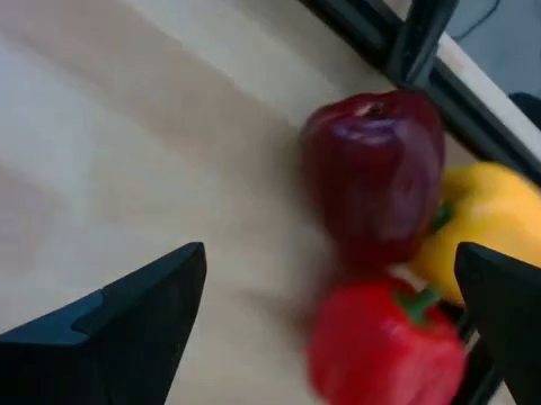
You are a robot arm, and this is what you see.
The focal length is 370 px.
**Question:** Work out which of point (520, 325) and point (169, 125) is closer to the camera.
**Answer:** point (520, 325)

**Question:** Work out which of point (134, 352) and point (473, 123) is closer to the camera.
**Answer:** point (134, 352)

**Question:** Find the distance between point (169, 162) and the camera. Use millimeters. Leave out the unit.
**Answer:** 184

